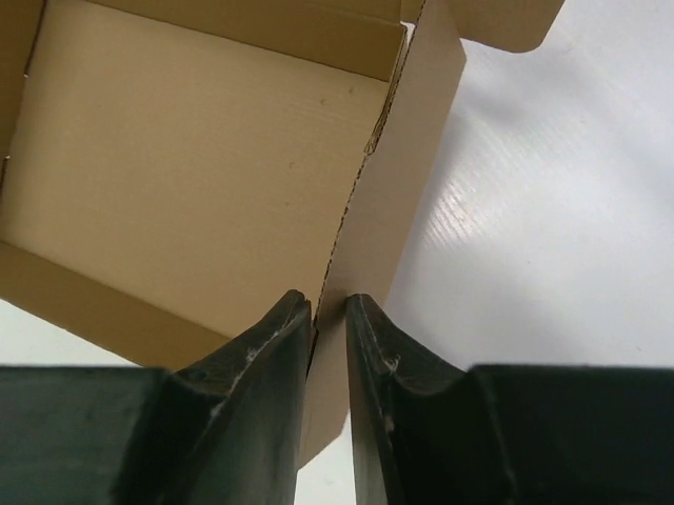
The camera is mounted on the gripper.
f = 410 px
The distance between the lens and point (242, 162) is 258 mm.
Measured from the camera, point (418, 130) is 165 mm away.
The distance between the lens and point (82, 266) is 287 mm.
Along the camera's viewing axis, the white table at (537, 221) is 217 mm out.
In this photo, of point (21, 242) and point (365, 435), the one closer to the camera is point (365, 435).
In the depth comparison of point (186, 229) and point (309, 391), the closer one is point (309, 391).
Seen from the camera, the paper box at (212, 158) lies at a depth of 263 mm.
